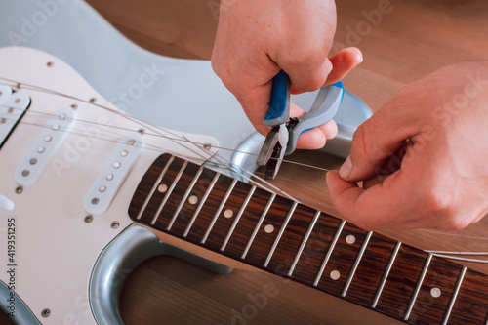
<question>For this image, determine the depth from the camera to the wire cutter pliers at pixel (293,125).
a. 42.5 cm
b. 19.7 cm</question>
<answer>a.</answer>
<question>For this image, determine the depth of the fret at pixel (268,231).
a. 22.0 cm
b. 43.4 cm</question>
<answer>b.</answer>
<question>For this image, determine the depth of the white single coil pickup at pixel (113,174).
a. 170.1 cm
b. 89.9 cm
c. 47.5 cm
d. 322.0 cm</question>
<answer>c.</answer>
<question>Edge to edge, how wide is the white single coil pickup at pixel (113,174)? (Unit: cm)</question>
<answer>1.8 cm</answer>
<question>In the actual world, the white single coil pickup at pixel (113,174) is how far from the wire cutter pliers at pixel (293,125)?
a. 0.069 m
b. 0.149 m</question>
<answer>b.</answer>
